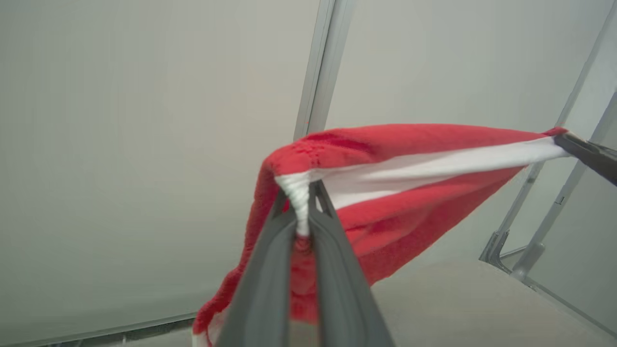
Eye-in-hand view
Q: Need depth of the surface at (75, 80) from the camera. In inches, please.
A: 13.1 in
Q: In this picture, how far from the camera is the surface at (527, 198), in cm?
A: 96.7 cm
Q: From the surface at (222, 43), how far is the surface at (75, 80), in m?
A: 0.222 m
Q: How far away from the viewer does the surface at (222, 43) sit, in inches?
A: 15.3 in
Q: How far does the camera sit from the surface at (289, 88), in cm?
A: 45.8 cm
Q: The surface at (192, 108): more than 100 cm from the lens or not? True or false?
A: false
